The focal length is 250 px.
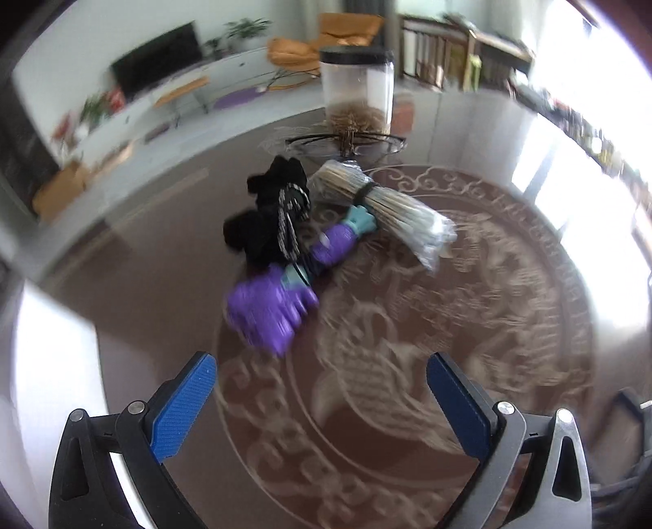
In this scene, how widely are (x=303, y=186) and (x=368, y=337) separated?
0.433 feet

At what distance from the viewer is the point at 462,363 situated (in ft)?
0.476

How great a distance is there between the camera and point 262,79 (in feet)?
6.093

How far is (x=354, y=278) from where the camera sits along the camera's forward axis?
184 millimetres

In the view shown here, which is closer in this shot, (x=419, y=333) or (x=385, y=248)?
(x=419, y=333)

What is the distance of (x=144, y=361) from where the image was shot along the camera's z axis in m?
0.166

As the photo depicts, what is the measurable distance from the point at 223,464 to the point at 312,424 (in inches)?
2.77

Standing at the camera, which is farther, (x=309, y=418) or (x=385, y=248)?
(x=385, y=248)

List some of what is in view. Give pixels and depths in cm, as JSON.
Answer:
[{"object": "purple toy", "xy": [269, 313], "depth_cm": 15.4}, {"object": "table", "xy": [469, 326], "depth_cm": 15.7}]

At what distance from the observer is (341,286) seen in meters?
0.182

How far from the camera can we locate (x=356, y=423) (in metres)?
0.136

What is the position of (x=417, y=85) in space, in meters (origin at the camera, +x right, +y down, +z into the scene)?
(0.878, -1.778, 1.612)

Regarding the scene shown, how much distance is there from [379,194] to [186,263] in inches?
6.97

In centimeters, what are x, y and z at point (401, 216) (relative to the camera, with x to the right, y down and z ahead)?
(5.8, -4.7, 16.8)

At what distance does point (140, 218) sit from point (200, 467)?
0.286m

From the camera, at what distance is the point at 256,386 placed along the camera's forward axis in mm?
153

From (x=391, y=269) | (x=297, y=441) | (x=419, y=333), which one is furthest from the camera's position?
(x=391, y=269)

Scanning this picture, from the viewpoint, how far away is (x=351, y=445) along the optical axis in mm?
130
